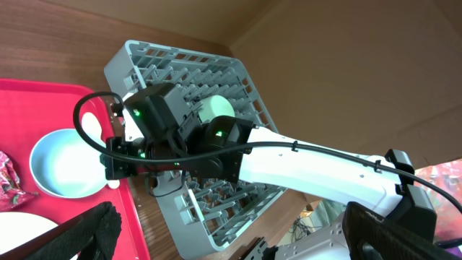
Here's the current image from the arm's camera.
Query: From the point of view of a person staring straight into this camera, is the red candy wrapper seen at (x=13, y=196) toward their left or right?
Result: right
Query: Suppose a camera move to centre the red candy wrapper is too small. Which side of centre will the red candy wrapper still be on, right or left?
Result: left
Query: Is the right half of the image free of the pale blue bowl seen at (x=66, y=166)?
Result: yes
